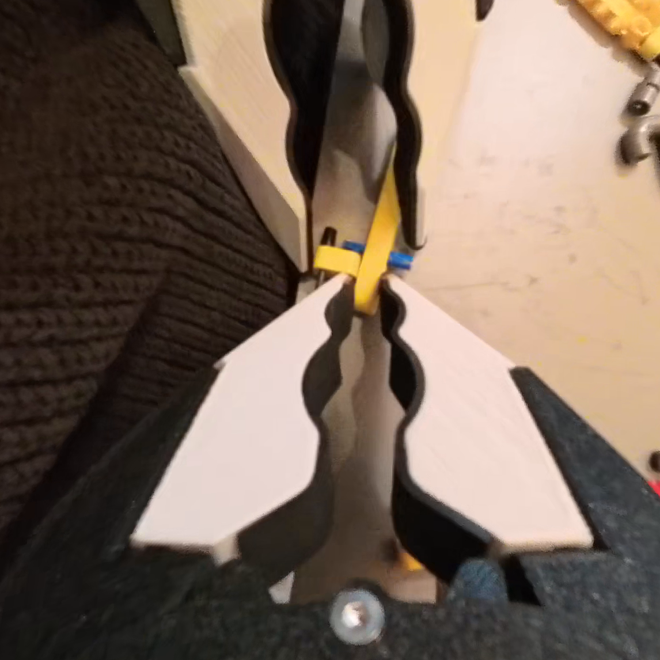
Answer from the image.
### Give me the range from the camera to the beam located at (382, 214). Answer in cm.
15

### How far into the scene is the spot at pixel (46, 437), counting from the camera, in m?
0.09

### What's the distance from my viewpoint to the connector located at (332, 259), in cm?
15

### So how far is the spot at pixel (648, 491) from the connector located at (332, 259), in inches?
4

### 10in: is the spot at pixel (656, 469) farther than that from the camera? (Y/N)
N.

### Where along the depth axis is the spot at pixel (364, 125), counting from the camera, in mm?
165

